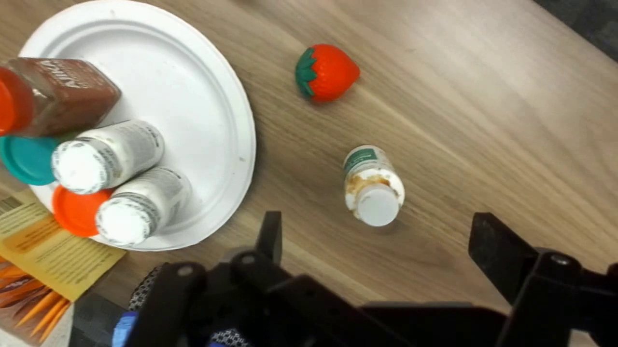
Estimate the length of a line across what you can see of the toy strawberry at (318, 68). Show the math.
Real size ≈ 4.3 cm
Edge pixels: (303, 53), (343, 94)
Size in the image = √((343 − 303)² + (94 − 53)²) = 57 px
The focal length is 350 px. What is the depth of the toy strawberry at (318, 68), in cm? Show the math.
Depth = focal length × real size / size in the image = 350 × 4.3 / 57 = 26.4 cm
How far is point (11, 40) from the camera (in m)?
0.307
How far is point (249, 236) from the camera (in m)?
0.351
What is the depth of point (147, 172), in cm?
30.3
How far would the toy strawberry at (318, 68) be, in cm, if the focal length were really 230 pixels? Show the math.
Depth = focal length × real size / size in the image = 230 × 4.3 / 57 = 17.4 cm
